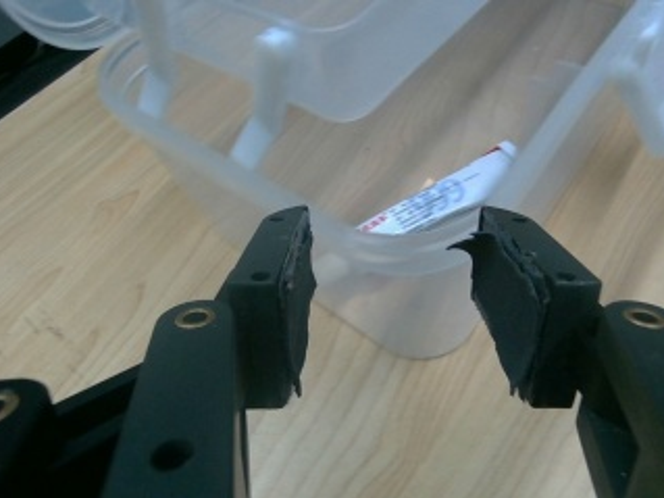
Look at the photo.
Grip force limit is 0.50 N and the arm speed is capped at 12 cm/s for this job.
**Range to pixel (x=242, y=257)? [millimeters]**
90

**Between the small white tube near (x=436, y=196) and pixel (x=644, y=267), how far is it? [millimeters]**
107

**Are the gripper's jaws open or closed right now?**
The gripper's jaws are open, with a gap between them.

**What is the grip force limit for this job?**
The grip force limit is 0.50 N.

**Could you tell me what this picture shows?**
A black two-jawed gripper reaches toward a clear plastic container with a white printed tube in it, on a light wood-grain surface.

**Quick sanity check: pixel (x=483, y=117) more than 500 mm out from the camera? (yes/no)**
no

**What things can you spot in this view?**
Black gripper jaws, clear plastic container, white tube, wood-grain surface

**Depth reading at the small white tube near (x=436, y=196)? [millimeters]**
235

